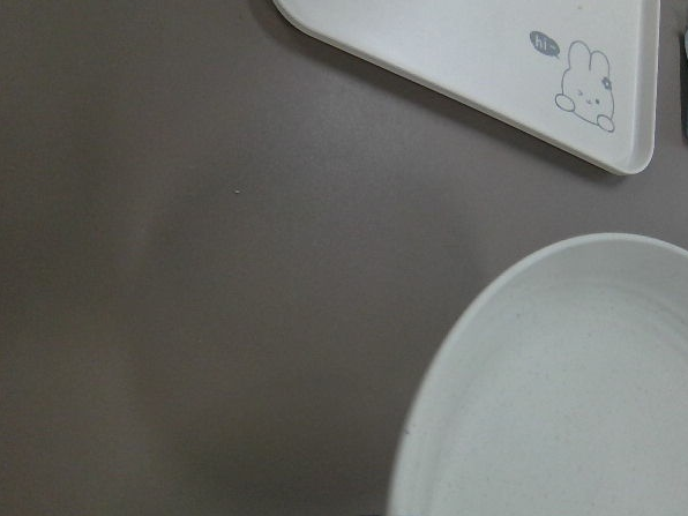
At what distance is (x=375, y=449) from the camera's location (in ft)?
0.929

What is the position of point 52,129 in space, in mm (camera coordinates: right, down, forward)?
(-131, -58, 242)

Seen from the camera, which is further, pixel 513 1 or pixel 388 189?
pixel 513 1

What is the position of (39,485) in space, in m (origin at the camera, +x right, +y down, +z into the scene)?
(-0.125, 0.094, 0.220)

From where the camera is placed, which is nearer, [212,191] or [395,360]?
[212,191]

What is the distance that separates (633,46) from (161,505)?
45.9cm

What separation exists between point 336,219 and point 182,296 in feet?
0.298

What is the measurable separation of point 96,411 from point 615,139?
0.384 m

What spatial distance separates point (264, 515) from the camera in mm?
255

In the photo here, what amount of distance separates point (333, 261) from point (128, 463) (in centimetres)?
13.6

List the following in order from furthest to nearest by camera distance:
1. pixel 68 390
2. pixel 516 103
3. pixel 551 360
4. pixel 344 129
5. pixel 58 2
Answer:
pixel 516 103, pixel 344 129, pixel 58 2, pixel 68 390, pixel 551 360

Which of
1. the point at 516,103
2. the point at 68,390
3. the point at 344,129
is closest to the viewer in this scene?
the point at 68,390

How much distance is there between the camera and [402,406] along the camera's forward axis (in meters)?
0.293

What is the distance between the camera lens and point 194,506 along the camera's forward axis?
243mm

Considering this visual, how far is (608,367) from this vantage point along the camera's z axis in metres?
0.206

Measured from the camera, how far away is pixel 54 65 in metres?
0.247

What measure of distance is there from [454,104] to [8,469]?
0.301 meters

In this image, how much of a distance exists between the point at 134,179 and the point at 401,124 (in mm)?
155

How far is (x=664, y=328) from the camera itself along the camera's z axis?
216mm

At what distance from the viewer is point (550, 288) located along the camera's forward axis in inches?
7.69

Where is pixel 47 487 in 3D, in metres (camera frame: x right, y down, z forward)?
(-0.122, 0.095, 0.221)

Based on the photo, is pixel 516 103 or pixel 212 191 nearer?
pixel 212 191

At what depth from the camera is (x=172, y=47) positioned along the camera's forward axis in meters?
0.270
